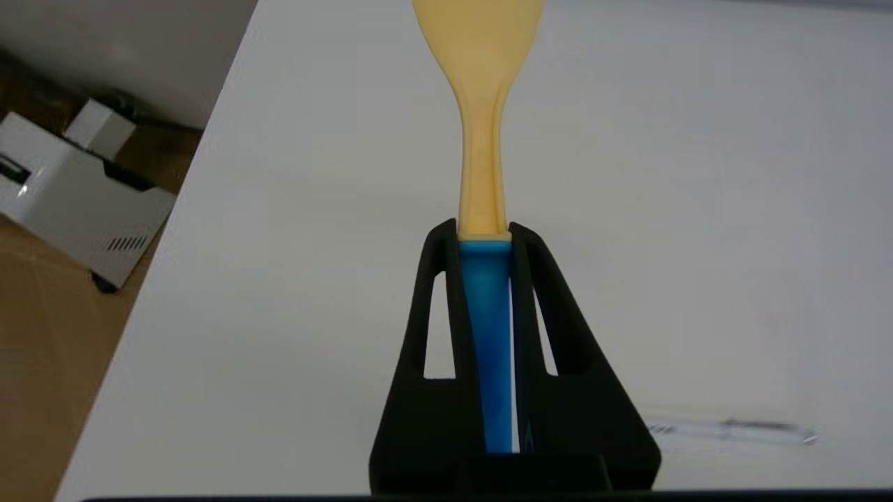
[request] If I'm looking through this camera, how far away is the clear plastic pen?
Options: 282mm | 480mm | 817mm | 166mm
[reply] 282mm
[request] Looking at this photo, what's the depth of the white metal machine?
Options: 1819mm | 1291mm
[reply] 1291mm
